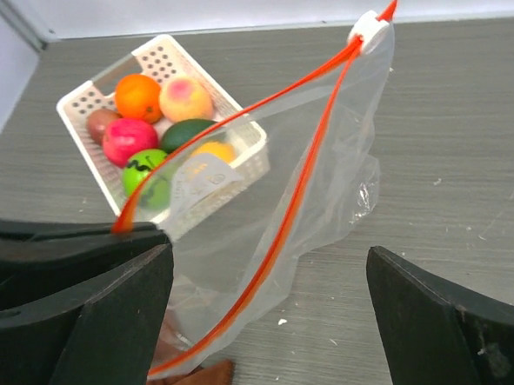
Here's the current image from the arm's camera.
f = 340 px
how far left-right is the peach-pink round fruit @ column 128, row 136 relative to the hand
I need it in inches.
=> About 8.0 in to the left, I think.
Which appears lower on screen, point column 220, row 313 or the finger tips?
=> In the camera image, point column 220, row 313 appears lower than the finger tips.
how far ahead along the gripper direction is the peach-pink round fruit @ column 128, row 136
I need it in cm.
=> Roughly 30.7 cm.
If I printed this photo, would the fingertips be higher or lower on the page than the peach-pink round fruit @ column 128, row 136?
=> In the photo, the fingertips appear lower than the peach-pink round fruit @ column 128, row 136.
